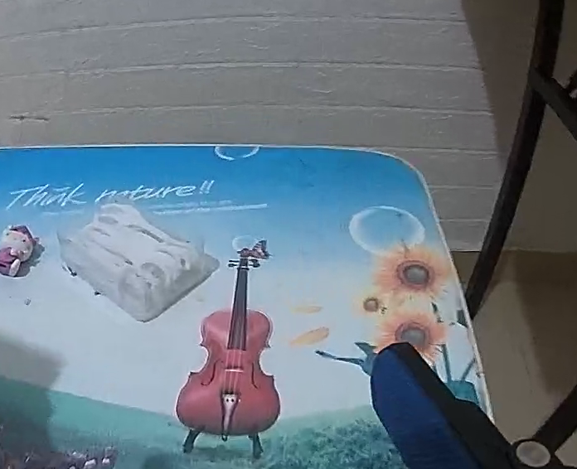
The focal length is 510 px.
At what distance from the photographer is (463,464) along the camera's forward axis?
0.078 m

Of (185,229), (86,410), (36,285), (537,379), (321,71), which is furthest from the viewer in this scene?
(537,379)

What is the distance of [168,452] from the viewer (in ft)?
0.655

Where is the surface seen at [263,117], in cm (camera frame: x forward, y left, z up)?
(84.0, 3.9, 19.6)

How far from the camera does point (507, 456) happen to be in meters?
0.076

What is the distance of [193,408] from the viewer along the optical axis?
21.8 centimetres

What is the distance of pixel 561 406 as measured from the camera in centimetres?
52.6

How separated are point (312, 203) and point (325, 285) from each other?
0.079 metres

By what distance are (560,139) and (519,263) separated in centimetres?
29.5

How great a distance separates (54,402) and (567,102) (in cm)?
64.6

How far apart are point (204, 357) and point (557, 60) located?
28.80 inches

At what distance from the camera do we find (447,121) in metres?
0.832

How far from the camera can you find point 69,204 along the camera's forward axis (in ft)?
1.112

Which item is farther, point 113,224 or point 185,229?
point 185,229

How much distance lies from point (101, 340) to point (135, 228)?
0.238 feet

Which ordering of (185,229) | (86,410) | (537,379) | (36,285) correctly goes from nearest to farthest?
(86,410)
(36,285)
(185,229)
(537,379)

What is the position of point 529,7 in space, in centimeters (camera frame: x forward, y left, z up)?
(69.2, -40.8, 34.1)

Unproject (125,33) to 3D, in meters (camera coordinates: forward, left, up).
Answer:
(0.743, 0.253, 0.326)

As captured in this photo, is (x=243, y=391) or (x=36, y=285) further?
(x=36, y=285)

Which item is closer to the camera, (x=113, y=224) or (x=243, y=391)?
(x=243, y=391)

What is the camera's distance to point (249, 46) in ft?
2.495

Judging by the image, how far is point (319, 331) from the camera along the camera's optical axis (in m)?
0.260

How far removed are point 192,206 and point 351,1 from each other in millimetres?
520
